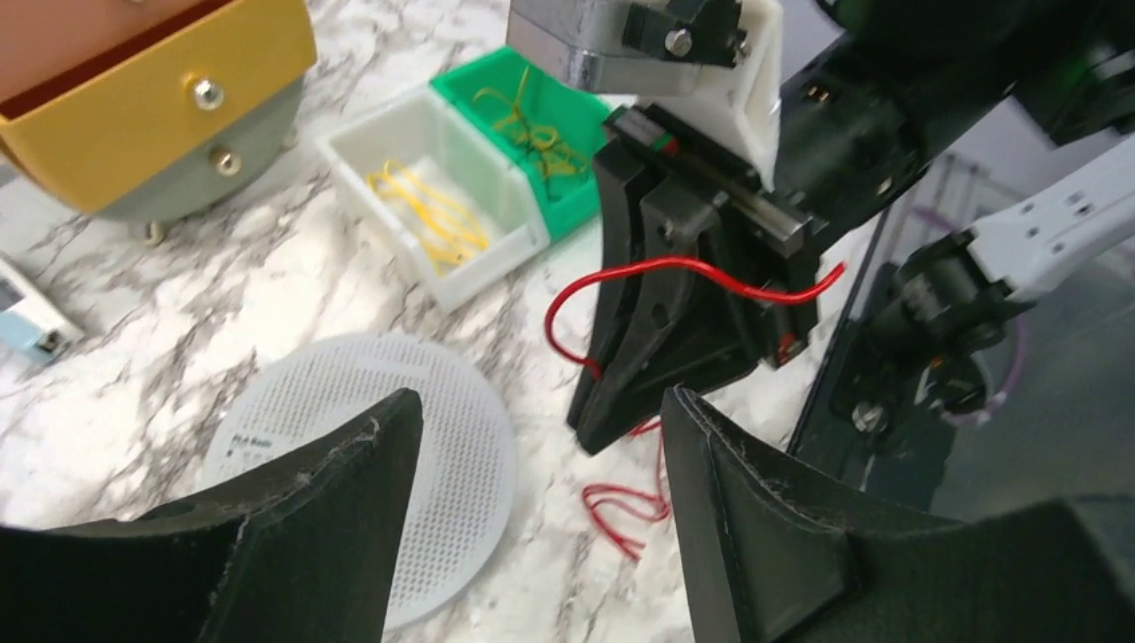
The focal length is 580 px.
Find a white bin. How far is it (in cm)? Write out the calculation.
Pixel: (415, 133)
Endpoints: (368, 115), (507, 273)
Size in the image = sqrt((507 - 368)^2 + (273 - 115)^2) = 210 px
Real size: about 18.4 cm
Depth = focal length * real size / size in the image = 580 * 18.4 / 210 = 50.8 cm
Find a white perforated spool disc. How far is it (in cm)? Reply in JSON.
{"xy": [340, 374], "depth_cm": 40.4}
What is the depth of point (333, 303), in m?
0.501
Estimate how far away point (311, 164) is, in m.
0.565
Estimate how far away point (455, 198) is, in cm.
56.9
